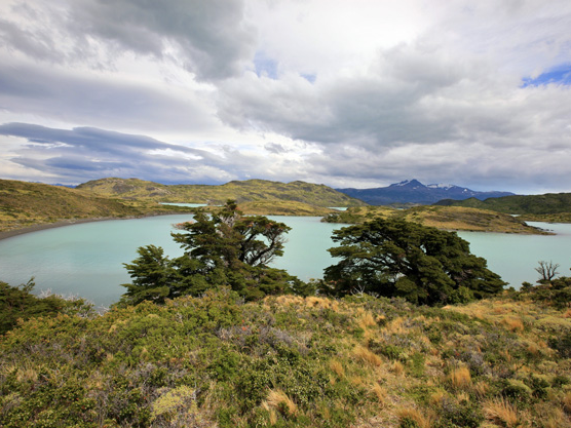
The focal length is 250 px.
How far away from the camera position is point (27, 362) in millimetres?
5866

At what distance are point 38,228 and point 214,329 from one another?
281 feet

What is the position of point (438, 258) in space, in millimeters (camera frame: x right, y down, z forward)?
(13933, 4141, 22901)

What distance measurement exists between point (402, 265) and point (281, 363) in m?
19.1

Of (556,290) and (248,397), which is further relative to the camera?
(556,290)

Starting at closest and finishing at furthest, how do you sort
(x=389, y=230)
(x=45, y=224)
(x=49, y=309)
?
(x=49, y=309)
(x=389, y=230)
(x=45, y=224)

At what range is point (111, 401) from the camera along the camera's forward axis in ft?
14.5

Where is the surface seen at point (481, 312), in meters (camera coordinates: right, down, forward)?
(10.46, 5.34, 13.42)

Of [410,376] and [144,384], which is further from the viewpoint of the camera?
[410,376]

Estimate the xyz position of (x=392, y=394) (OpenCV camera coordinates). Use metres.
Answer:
(2.43, 4.13, 5.66)

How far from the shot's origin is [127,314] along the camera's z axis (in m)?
9.78

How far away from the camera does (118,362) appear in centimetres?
588

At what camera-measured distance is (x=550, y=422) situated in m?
4.38

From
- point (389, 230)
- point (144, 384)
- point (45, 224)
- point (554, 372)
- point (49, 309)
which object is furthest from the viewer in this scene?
point (45, 224)

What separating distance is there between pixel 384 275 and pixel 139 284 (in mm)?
19184

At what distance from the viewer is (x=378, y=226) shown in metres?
24.6

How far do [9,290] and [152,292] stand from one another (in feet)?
21.3

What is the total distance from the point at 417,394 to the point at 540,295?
644 inches

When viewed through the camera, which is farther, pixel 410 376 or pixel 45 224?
pixel 45 224

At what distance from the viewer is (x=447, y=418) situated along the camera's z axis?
186 inches

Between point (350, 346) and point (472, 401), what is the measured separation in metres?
3.29

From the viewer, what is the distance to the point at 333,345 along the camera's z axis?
7.68 m

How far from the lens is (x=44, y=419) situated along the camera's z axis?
12.0 ft
